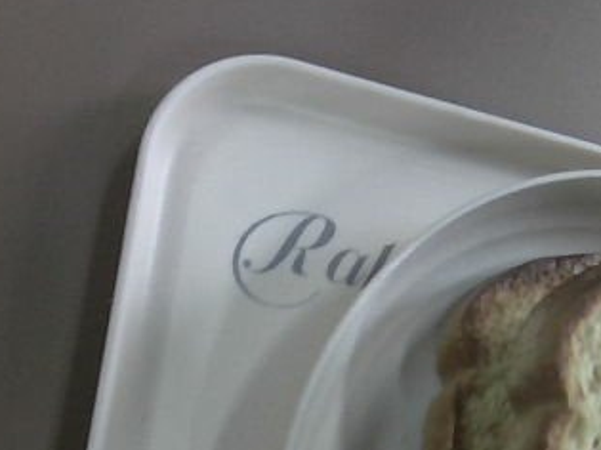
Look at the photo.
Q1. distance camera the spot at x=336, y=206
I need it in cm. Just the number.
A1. 23.2

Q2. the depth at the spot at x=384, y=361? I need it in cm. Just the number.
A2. 21.8

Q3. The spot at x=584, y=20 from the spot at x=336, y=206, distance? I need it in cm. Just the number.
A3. 10.8

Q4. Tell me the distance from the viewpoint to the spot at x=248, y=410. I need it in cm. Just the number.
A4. 21.2

